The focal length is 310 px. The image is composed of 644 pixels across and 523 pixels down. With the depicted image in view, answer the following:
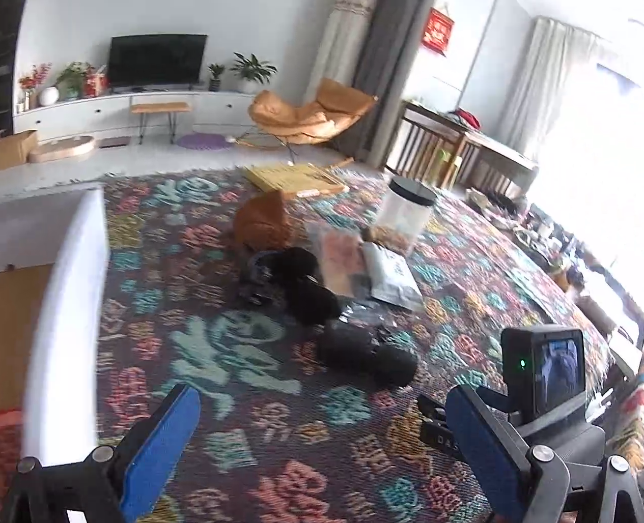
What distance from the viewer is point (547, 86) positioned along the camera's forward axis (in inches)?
89.11

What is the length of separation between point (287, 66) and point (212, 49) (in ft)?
2.418

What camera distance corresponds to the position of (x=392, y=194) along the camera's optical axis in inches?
19.01

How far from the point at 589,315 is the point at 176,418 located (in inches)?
46.14

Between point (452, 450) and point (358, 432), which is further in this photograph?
point (358, 432)

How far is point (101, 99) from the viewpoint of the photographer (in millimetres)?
1883

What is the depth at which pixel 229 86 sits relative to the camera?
8.187 ft

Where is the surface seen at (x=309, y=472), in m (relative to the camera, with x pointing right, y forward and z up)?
(-0.010, 0.210, -0.168)

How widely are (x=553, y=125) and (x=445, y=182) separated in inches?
66.60

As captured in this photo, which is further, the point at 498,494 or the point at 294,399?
the point at 294,399

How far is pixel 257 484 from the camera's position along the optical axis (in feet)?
0.628

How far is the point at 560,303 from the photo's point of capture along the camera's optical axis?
59.3cm

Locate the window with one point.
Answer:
(631, 164)

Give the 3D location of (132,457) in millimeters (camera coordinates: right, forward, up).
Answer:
(-50, 59, -49)

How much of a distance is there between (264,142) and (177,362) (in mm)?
2348

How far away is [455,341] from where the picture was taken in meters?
0.391

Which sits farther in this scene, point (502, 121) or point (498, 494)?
point (502, 121)

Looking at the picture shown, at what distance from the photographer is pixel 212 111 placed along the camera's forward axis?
244.3cm
